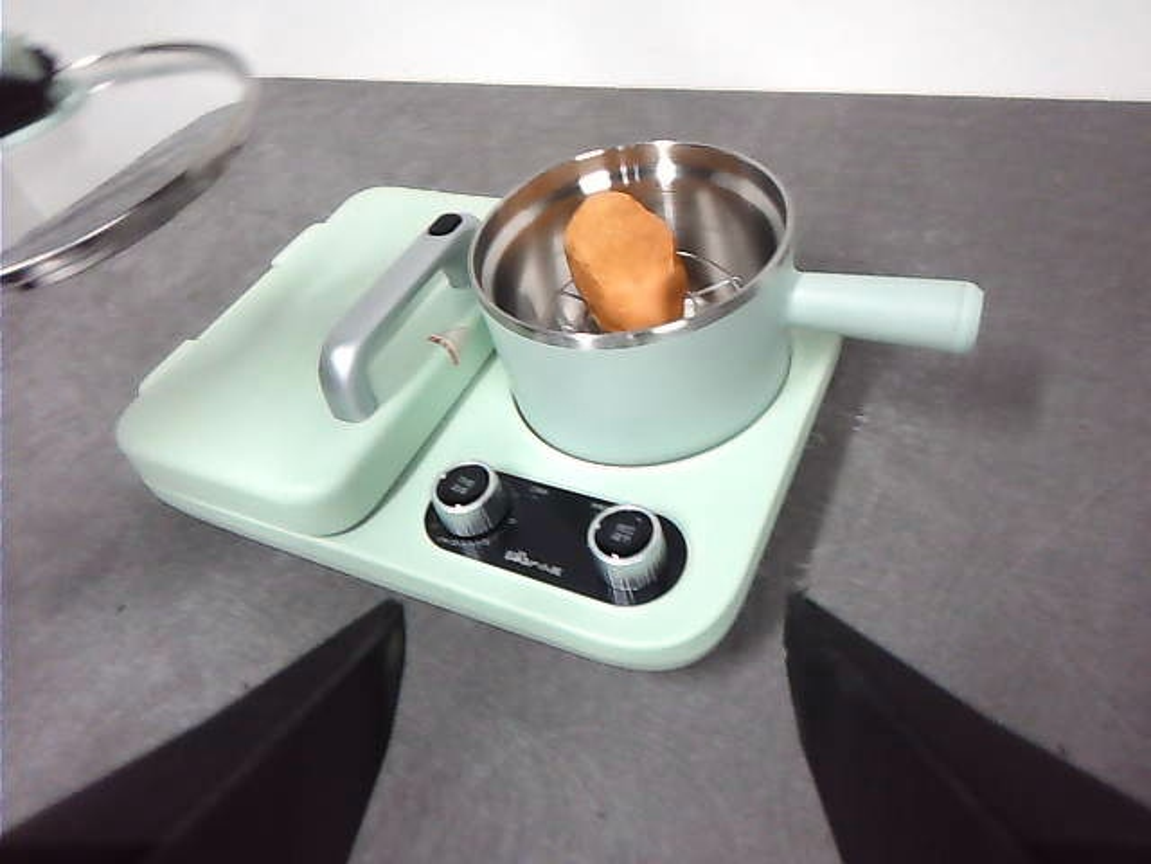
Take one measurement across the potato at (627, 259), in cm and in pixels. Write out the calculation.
Physical span ≈ 5.2 cm
Edges: (574, 282), (674, 240)
Span in pixels = √((674 − 574)² + (282 − 240)²) = 108 px
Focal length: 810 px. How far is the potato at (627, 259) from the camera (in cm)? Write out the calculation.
Distance from the camera = focal length × physical span / span in pixels = 810 × 5.2 / 108 = 39.0 cm
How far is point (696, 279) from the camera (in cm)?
43.8
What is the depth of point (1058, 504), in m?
0.407
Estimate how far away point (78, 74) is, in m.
0.409
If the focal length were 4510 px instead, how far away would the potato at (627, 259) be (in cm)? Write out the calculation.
Distance from the camera = focal length × physical span / span in pixels = 4510 × 5.2 / 108 = 217.1 cm
